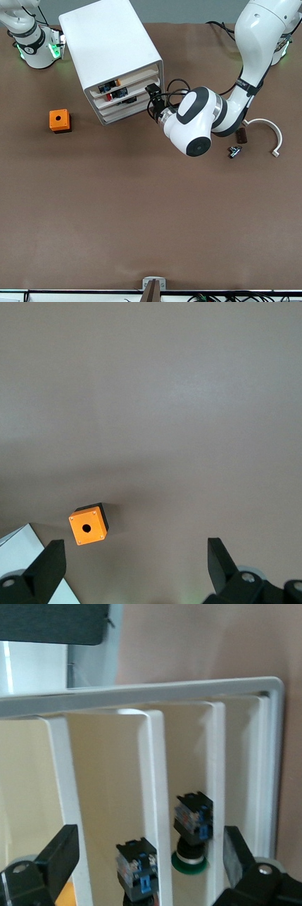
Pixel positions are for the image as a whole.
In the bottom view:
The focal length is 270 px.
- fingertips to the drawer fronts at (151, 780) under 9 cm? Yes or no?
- Yes
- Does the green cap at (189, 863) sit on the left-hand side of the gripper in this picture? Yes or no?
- No
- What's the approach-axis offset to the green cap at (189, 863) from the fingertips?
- Approx. 10.5 cm
